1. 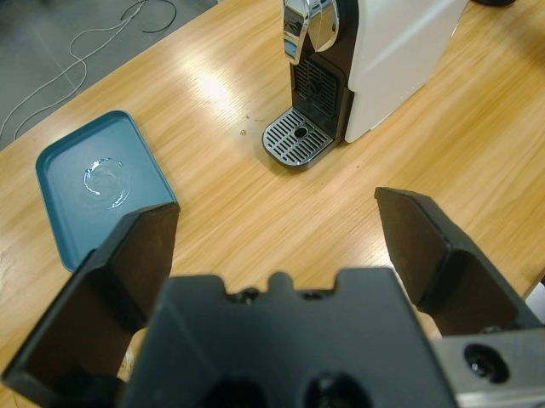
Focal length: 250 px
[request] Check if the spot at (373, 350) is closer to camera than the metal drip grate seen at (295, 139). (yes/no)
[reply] Yes
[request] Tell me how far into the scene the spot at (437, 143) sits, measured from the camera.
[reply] Depth: 35.3 cm.
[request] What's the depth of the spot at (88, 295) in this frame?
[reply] That's 6.9 cm.
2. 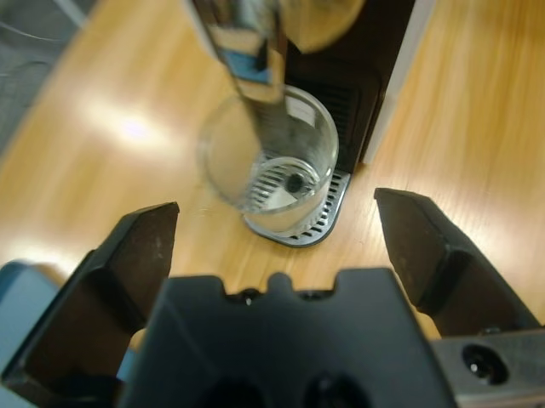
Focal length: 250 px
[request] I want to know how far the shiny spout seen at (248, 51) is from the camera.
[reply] The camera is 8.5 cm from the shiny spout seen at (248, 51).
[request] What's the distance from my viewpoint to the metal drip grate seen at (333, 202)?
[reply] It's about 20.4 cm away.
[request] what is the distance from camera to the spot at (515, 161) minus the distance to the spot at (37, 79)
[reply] About -122.5 cm.
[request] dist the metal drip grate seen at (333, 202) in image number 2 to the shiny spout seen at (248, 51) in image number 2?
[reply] The distance is about 13.8 cm.
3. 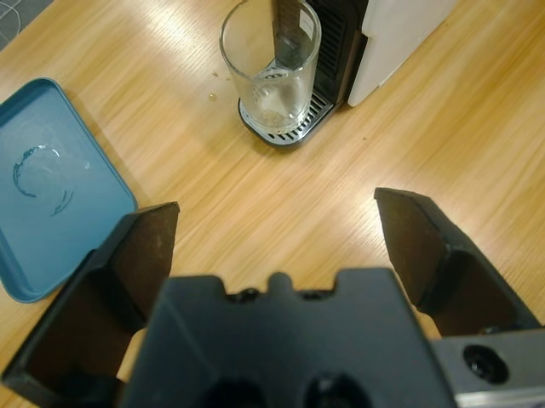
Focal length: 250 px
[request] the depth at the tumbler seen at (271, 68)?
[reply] 25.8 cm or so.
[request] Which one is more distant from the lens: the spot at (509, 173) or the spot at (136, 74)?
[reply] It's the spot at (136, 74).
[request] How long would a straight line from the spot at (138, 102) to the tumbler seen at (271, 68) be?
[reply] Looks like 16.4 cm.
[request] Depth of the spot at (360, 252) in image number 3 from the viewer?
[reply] 25.8 cm.
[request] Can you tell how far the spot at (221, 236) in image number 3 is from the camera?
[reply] Roughly 26.9 cm from the viewpoint.
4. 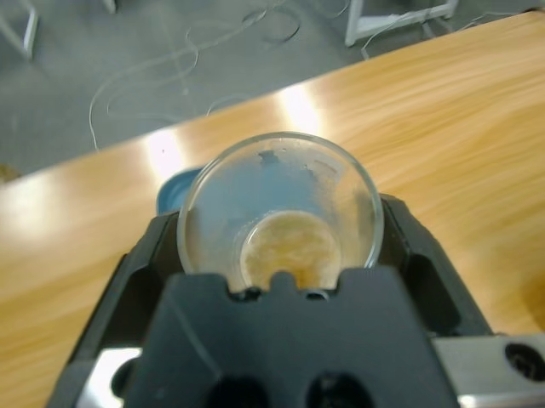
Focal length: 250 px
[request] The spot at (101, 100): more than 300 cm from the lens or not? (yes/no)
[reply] No
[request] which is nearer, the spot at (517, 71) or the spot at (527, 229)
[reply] I'd say the spot at (527, 229).
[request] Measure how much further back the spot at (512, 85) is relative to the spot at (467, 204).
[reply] 6.1 cm behind.
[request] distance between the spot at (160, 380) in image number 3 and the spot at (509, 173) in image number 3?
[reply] It comes to 35.0 cm.
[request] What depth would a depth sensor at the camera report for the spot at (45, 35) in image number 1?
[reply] It's 178.2 cm away.
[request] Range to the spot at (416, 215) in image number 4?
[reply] Depth: 24.4 cm.
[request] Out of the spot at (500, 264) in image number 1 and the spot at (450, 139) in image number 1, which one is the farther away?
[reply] The spot at (450, 139) in image number 1, I'd say.
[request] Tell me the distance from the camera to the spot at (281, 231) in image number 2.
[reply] Around 18.9 cm.
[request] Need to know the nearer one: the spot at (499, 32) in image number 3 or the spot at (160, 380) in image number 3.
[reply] I'd say the spot at (160, 380) in image number 3.
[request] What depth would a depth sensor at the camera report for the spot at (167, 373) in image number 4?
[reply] Depth: 4.2 cm.
